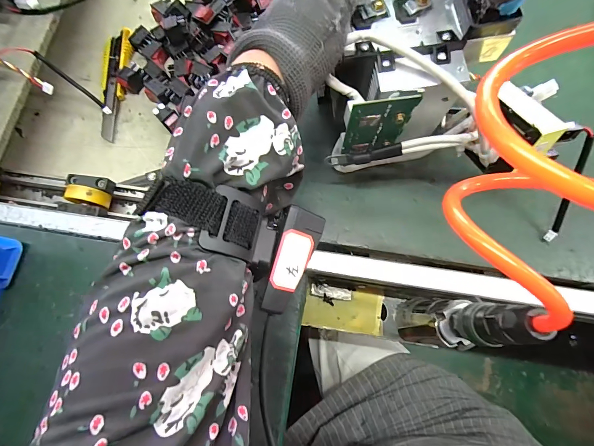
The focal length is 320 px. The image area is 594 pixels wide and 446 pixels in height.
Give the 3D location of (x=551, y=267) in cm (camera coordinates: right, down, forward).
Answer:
(24.1, 4.2, 30.0)

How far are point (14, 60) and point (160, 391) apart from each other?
0.504 metres

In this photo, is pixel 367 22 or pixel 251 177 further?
pixel 367 22

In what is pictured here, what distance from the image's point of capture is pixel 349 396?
1.491 ft

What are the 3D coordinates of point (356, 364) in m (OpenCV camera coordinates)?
(0.090, 0.216, 0.484)

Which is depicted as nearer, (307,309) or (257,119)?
(257,119)

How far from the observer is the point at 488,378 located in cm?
95.3

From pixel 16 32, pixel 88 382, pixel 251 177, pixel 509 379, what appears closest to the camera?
pixel 88 382

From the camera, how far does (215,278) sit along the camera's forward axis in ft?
0.509

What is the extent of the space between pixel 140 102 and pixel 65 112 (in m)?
0.108

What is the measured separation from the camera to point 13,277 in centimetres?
32.9

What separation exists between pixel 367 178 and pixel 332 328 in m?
0.177

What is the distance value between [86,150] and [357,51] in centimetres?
41.4

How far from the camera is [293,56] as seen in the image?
18.0cm

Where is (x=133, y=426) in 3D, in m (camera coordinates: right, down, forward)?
(-0.066, 0.082, 0.128)

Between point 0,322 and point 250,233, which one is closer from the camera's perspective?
point 250,233

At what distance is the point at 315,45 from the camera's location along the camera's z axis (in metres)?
0.187

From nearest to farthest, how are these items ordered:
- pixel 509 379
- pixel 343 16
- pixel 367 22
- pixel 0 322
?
pixel 343 16 < pixel 367 22 < pixel 0 322 < pixel 509 379

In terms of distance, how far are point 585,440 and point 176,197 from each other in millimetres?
1314

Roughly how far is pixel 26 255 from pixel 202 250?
0.981 feet

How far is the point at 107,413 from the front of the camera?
126 millimetres

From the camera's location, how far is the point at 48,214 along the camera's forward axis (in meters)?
0.350

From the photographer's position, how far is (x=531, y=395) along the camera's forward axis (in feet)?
3.104
